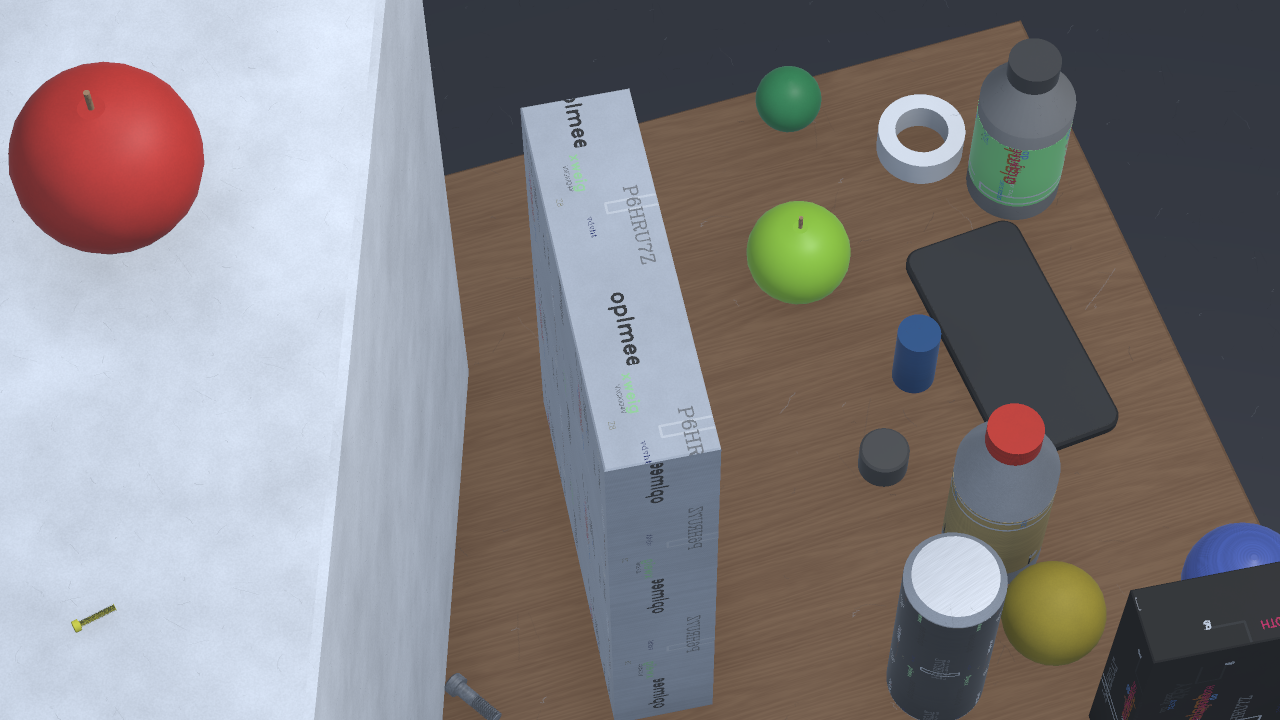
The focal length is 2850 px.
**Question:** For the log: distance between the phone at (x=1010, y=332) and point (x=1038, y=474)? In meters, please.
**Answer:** 0.17 m

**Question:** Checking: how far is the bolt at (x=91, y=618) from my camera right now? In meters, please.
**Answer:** 1.05 m

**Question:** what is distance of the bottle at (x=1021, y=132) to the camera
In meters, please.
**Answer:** 1.63 m

